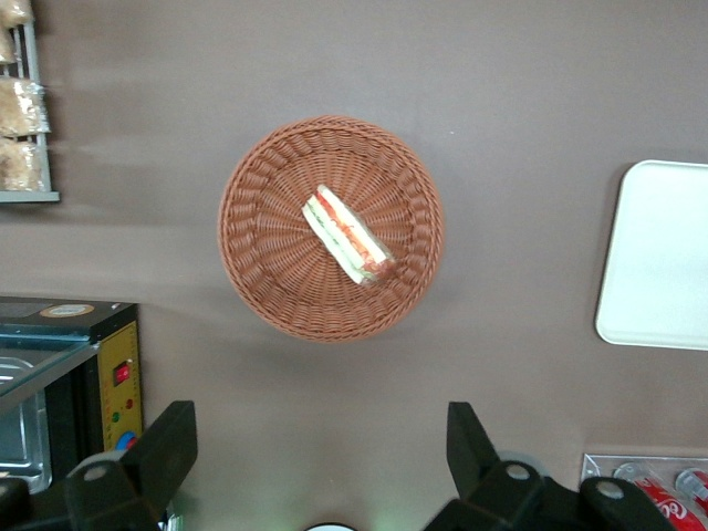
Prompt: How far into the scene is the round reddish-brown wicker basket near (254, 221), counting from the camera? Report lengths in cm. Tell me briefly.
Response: Around 59.0 centimeters.

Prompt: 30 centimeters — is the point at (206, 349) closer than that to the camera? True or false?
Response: False.

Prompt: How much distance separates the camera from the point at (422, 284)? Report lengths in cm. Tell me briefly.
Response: Approximately 56.7 centimeters.

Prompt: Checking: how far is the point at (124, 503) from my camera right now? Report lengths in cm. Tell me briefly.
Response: 8.8 centimeters or so.

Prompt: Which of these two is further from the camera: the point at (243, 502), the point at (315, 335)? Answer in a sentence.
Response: The point at (243, 502) is further.

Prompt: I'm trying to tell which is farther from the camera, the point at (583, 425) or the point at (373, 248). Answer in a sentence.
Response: The farther one is the point at (583, 425).

